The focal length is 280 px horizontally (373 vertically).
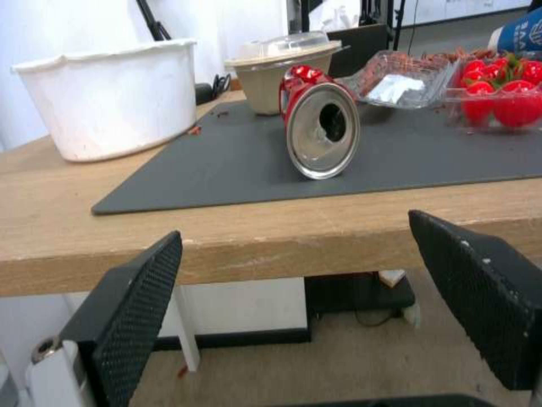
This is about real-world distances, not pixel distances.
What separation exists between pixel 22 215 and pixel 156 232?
158 millimetres

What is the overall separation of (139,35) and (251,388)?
0.902 metres

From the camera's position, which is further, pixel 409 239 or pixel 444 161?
pixel 444 161

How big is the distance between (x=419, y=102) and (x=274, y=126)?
17.0 cm

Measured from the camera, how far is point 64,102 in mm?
309

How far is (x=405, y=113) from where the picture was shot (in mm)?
323

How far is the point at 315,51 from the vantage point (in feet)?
1.211

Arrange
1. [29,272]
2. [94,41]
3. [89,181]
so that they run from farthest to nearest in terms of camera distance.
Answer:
[94,41], [89,181], [29,272]

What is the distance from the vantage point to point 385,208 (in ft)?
0.556

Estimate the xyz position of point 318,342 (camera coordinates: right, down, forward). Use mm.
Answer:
(186, 399, 1062)

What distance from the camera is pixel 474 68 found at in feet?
1.148

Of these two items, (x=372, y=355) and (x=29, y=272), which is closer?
(x=29, y=272)

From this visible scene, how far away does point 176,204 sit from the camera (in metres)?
0.212

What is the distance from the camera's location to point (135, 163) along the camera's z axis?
0.319 metres

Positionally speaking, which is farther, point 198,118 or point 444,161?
point 198,118

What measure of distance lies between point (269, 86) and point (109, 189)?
0.220 m

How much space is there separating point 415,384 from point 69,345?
105.8cm

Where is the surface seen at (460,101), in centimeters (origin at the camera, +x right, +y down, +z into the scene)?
(16.3, -6.7, 23.6)

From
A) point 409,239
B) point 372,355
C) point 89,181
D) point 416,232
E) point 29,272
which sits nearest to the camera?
point 416,232

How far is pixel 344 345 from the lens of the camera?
3.404 feet

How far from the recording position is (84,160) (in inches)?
13.43

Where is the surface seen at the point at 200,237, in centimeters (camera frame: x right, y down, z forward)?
(-4.4, 1.5, 17.3)

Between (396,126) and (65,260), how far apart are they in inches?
11.93
